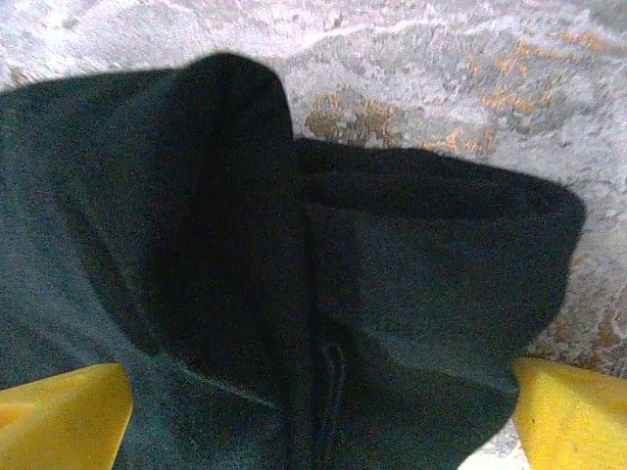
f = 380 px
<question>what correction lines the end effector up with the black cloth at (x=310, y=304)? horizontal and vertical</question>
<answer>Left: 0.2 centimetres / up: 2.2 centimetres</answer>
